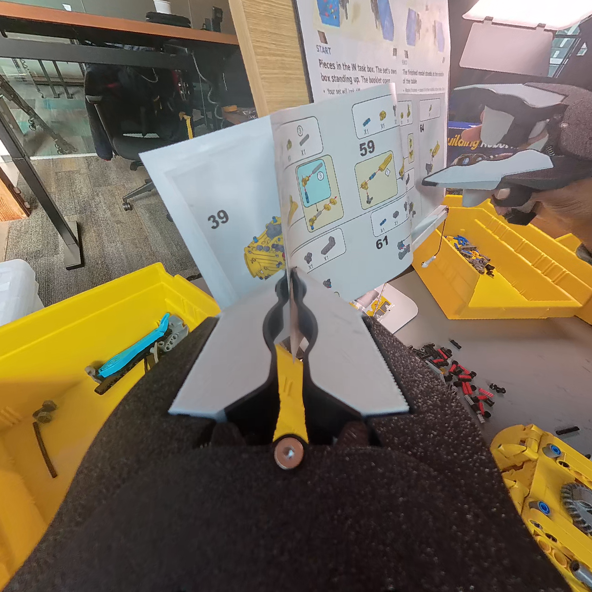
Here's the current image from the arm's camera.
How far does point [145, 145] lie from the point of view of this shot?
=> 169.7 cm
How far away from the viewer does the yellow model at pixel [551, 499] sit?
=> 17.0 cm
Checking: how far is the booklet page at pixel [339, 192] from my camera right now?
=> 16.3 cm
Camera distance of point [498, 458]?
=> 21.3 cm
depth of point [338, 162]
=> 15.8 cm
